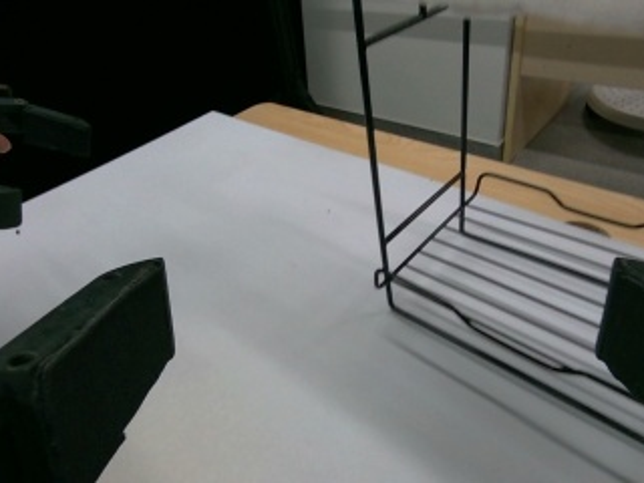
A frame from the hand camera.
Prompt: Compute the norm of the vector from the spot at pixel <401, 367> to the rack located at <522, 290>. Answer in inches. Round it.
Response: Roughly 4 inches.

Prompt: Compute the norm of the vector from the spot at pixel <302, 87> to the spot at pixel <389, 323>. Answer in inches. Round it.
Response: Roughly 58 inches.

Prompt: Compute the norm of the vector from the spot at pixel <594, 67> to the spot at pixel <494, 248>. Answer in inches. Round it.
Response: Roughly 46 inches.

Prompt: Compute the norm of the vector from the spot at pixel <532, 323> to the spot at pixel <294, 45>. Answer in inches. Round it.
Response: Roughly 59 inches.

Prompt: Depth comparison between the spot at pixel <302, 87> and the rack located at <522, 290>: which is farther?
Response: The spot at pixel <302, 87>.

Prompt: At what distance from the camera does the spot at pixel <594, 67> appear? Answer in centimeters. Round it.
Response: Roughly 120 centimeters.

